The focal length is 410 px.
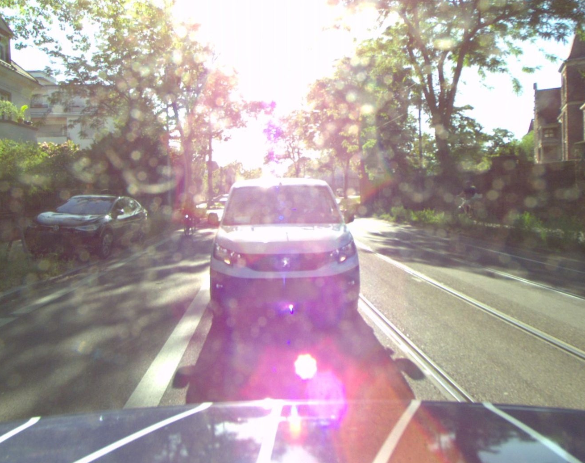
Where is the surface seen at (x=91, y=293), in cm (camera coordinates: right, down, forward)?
(-364, 109, 732)

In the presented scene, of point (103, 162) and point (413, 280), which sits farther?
point (103, 162)

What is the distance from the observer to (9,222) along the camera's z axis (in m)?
12.9

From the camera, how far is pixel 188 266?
381 inches

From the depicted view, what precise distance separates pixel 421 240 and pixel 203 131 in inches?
1229

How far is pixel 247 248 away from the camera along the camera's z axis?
4676 millimetres

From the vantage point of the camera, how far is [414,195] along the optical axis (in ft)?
90.8

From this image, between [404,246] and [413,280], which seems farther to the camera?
[404,246]

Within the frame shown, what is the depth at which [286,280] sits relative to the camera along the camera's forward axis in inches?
167

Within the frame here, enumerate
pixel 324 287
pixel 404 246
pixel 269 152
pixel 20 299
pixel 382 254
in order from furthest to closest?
pixel 269 152, pixel 404 246, pixel 382 254, pixel 20 299, pixel 324 287

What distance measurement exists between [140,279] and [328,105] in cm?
2368

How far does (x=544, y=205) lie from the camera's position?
15.2m

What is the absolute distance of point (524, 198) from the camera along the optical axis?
16.2m

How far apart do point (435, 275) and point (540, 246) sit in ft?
14.4

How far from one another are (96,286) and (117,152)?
69.0 feet

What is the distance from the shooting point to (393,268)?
8927 millimetres

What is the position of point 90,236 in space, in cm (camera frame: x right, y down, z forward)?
(-482, 10, 953)

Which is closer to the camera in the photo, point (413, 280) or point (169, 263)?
point (413, 280)

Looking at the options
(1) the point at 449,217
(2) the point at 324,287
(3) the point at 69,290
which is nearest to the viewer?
(2) the point at 324,287

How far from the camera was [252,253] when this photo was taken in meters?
4.51

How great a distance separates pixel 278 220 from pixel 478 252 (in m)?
6.90

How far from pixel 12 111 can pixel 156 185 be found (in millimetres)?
12753

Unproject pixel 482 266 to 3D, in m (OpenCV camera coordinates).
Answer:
(4.22, 0.73, 9.33)
